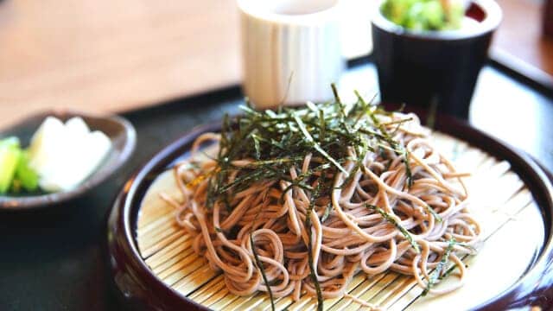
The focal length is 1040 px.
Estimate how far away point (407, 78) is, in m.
0.677
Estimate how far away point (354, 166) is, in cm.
55.5
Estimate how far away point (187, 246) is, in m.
0.573
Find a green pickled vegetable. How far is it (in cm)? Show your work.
Pixel: (26, 174)
Opposite edges: (22, 152), (31, 190)
Size in the image = √((31 - 22)² + (190 - 152)²) = 39 px
True size ≈ 2.4 cm
Depth = focal length × true size / size in the image = 1040 × 2.4 / 39 = 64.0 cm
